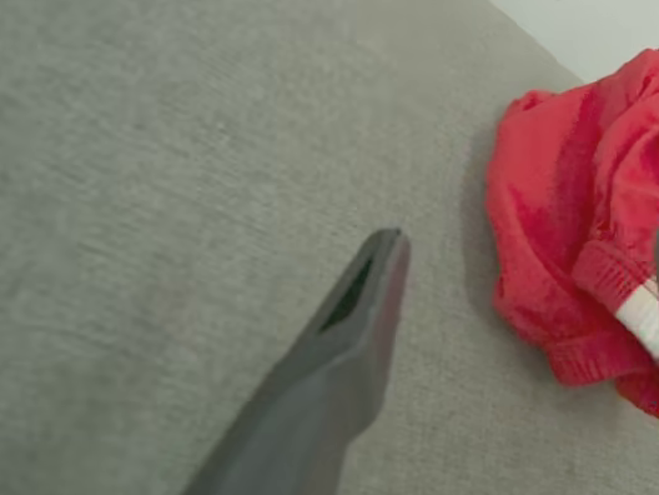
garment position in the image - <593, 185>
